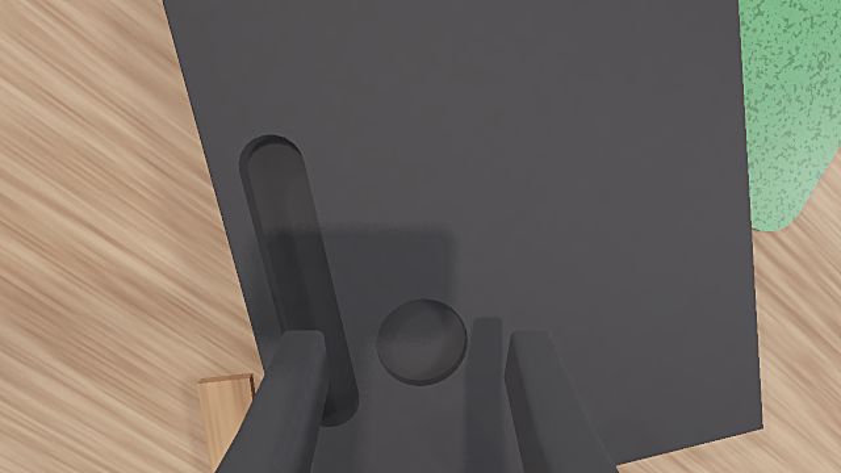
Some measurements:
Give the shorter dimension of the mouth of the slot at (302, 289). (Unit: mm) ~18 mm
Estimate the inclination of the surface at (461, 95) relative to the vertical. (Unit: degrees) ~90 degrees
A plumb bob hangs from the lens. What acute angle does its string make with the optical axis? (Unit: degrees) ~11 degrees
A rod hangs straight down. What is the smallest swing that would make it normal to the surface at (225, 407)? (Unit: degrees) ~0 degrees
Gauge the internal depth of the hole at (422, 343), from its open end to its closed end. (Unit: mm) ~4 mm
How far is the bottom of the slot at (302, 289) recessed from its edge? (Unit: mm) ~8 mm
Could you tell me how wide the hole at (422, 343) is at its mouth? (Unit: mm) ~28 mm
